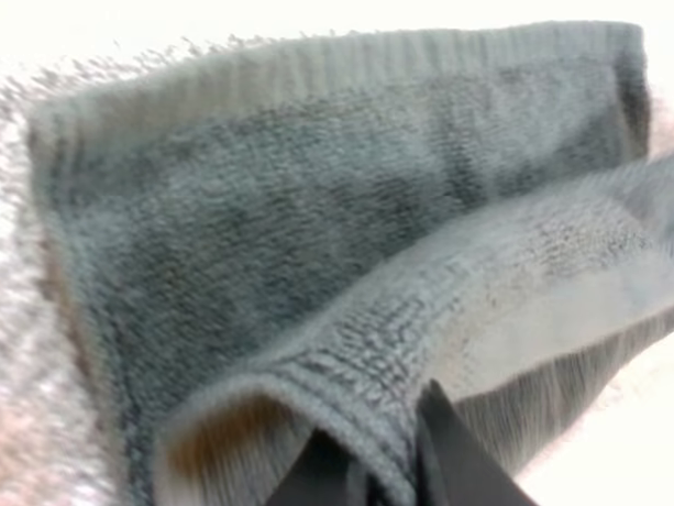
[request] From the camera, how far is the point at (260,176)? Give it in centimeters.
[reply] Roughly 12.0 cm
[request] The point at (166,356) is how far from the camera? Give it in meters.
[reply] Roughly 0.108 m
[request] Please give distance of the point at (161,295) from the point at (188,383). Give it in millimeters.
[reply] Roughly 15 mm
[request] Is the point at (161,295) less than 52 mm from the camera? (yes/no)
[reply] No
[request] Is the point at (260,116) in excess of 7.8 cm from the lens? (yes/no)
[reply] Yes
